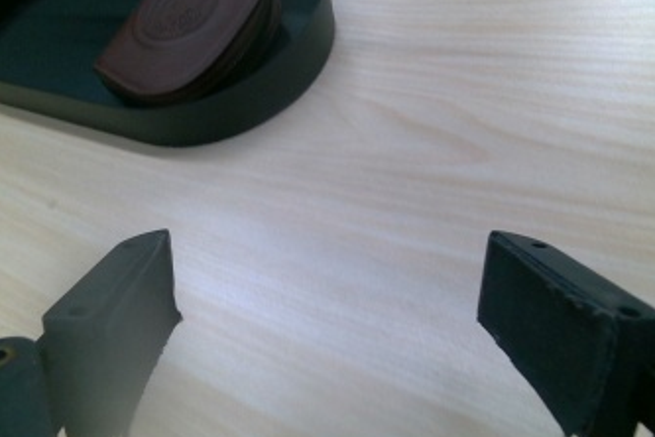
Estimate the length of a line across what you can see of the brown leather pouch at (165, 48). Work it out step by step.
Real size: about 9.2 cm
Opposite edges: (107, 48), (266, 48)
Size in pixels = 266 - 107 = 159 px
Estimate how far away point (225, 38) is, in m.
0.22
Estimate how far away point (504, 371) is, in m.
0.14
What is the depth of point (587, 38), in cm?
20.1
